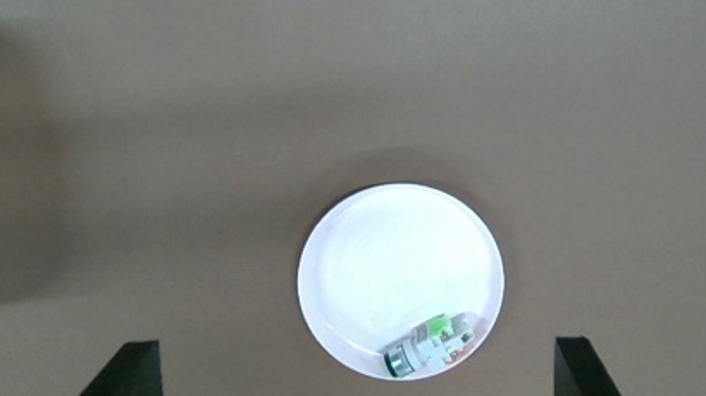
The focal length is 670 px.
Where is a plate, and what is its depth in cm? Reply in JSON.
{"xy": [383, 271], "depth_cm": 60.5}
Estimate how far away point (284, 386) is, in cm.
62.5
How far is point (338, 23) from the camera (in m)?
0.583
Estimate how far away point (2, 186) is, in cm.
59.8
